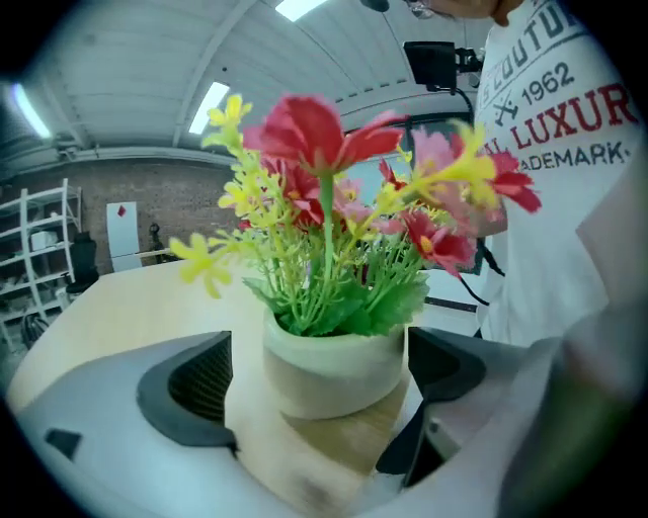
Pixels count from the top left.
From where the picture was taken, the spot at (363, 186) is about 2.41m away.
